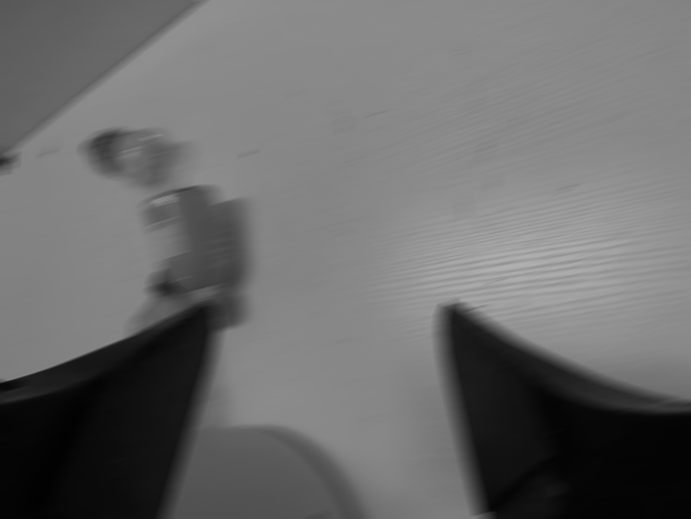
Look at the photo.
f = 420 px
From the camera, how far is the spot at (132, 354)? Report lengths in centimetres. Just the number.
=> 9.4
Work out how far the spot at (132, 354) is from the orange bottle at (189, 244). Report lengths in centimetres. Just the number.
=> 28.7
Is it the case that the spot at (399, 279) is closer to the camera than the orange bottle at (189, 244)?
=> Yes
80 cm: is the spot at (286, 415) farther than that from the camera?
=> No
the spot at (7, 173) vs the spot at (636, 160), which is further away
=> spot at (7, 173)
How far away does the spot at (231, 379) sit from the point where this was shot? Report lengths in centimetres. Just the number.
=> 39.3
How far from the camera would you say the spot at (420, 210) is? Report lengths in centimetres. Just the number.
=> 30.8
